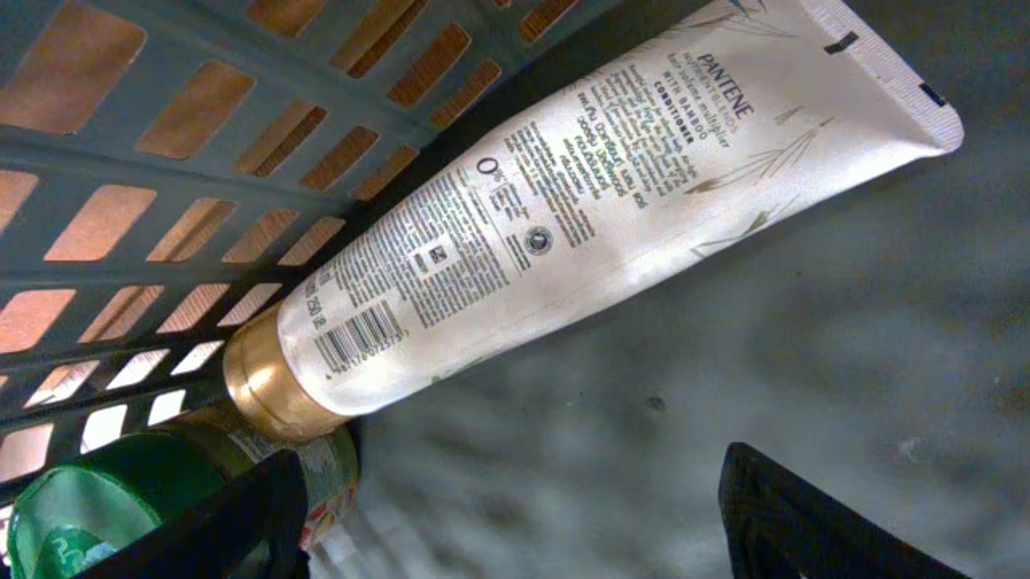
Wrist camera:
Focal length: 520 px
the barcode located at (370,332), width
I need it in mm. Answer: I'd put it at 12 millimetres.
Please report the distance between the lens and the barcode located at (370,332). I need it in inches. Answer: 6.0 inches, roughly.
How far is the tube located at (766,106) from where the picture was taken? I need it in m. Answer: Looks like 0.123 metres.
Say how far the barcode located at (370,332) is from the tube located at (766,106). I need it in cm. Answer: Looks like 12.0 centimetres.
